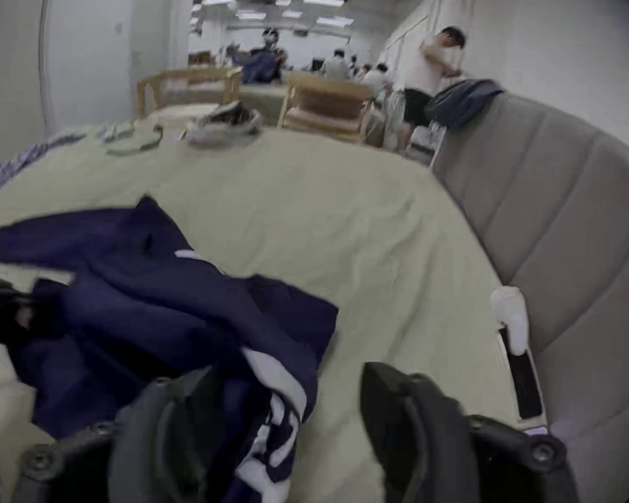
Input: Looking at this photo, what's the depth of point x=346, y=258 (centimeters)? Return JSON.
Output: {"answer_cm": 31.9}
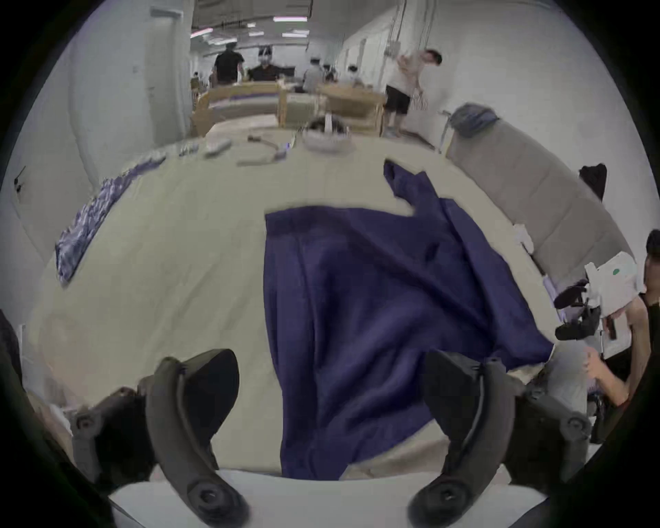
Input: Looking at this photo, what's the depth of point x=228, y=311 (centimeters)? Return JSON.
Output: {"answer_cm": 25.7}
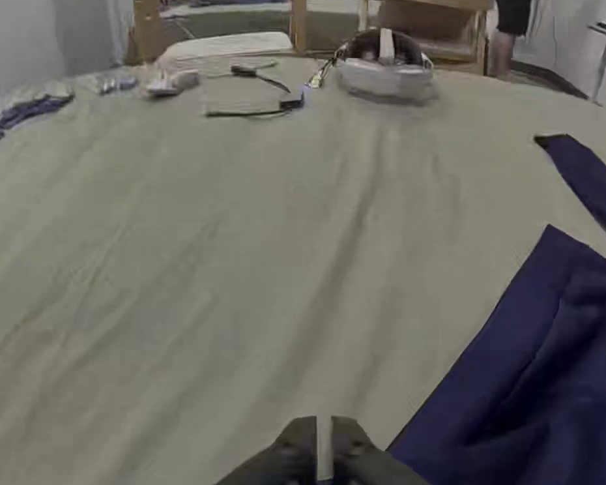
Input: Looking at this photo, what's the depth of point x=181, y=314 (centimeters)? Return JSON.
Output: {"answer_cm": 27.5}
